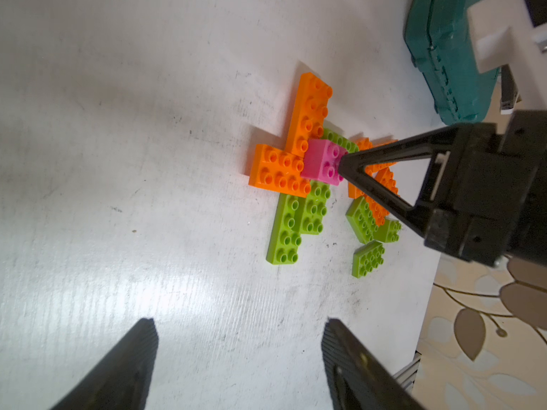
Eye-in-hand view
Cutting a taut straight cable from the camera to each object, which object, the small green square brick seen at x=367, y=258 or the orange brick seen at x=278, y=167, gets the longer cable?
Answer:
the small green square brick
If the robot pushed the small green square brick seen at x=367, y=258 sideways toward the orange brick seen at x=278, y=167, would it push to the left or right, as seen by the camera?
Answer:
left
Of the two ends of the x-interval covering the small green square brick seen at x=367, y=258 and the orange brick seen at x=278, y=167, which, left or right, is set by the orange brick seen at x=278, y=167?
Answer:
left
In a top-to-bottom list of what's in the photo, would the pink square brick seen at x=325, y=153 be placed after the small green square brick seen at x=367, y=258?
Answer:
no
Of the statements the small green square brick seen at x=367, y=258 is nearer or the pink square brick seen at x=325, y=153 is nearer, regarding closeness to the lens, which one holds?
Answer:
the pink square brick is nearer
